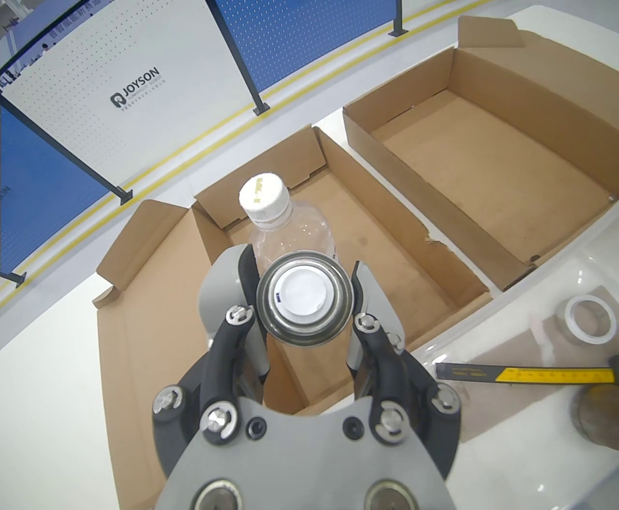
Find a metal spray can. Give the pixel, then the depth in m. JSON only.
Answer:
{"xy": [303, 305], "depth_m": 0.109}

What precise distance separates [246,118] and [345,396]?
7.739ft

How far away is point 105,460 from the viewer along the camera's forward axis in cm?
28.6

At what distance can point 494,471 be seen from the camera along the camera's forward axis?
0.184 m

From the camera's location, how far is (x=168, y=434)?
0.210 ft

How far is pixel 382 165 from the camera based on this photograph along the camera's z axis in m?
0.320

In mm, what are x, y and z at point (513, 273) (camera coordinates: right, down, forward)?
(197, 8, 207)

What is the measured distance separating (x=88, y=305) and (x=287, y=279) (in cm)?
50.5

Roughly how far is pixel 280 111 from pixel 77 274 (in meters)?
2.181

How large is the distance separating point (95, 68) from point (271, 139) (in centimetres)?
126.5

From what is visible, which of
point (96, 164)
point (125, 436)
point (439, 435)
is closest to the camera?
point (439, 435)

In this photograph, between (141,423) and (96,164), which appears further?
(96,164)

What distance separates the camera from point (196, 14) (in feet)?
4.668

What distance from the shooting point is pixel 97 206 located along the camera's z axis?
2.065 m

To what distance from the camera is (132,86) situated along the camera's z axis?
5.139ft

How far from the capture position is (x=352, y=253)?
30.9cm

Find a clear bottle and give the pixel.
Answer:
(286, 227)

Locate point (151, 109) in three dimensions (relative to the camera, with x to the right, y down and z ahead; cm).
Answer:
(-119.5, -121.5, 173.2)

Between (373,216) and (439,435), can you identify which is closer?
(439,435)
